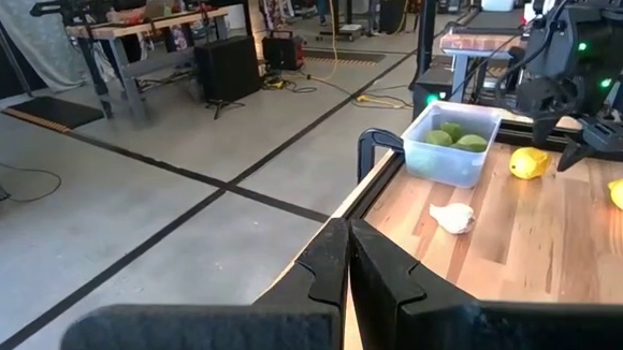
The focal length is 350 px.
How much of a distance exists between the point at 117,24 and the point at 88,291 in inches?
99.18

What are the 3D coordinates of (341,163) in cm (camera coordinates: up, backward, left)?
(7.5, -233.4, -19.9)

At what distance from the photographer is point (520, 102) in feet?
1.492

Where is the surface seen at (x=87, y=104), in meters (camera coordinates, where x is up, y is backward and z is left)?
(0.773, -3.839, 2.458)

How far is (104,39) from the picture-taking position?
3.022 m

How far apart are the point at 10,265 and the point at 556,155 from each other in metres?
2.301

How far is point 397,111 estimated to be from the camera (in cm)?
303.0

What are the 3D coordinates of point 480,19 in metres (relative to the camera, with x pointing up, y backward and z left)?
(0.803, -1.772, -0.876)

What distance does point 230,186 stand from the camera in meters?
2.212

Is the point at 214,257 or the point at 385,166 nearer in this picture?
the point at 385,166

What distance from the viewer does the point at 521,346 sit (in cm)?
3.6

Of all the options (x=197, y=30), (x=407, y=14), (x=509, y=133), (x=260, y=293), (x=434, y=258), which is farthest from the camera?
(x=407, y=14)

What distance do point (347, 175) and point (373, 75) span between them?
217.5 centimetres

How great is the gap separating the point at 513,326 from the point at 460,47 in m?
1.753

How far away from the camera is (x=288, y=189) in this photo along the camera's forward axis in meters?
2.128

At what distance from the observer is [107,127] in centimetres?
327.8

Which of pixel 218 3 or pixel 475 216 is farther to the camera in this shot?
pixel 218 3

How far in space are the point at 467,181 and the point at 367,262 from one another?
0.505m

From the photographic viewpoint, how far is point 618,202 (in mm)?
459

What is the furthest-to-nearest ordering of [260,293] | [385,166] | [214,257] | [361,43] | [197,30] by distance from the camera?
[361,43], [197,30], [214,257], [260,293], [385,166]

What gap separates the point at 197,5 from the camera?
361.6 centimetres

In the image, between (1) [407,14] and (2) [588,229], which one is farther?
(1) [407,14]

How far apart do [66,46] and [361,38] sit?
4.123 m
